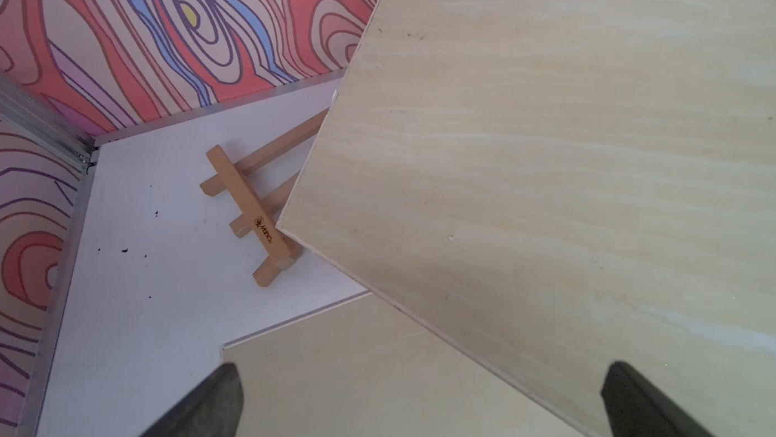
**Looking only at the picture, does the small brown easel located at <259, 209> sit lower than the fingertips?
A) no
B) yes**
A

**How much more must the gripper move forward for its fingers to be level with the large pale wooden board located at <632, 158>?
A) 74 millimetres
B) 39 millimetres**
A

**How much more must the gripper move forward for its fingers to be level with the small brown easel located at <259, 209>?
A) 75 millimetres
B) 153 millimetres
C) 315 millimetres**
C

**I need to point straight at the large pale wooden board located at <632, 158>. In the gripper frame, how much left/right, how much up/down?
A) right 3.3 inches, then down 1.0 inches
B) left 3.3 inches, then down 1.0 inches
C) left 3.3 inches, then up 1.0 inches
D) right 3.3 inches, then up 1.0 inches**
D

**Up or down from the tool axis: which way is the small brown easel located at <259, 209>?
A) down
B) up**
A

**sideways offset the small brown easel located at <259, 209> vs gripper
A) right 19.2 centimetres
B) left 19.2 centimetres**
B

